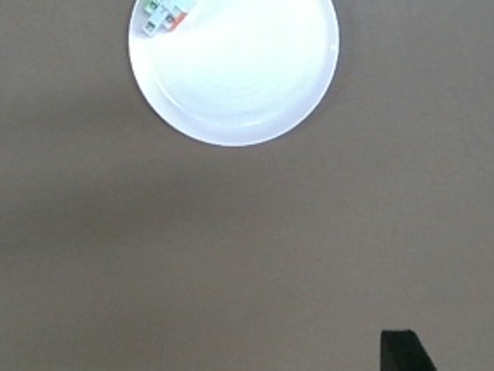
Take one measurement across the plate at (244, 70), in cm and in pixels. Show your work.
Actual span ≈ 18.4 cm
Edge pixels: (129, 40), (338, 40)
Span in pixels = 338 − 129 = 209 px
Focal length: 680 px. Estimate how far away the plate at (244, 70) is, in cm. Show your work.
Distance from the camera = focal length × actual span / span in pixels = 680 × 18.4 / 209 = 59.9 cm
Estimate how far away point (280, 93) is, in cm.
60.8
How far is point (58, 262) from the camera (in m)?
0.644
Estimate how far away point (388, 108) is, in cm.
61.2
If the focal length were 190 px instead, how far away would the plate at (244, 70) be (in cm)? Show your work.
Distance from the camera = focal length × actual span / span in pixels = 190 × 18.4 / 209 = 16.7 cm
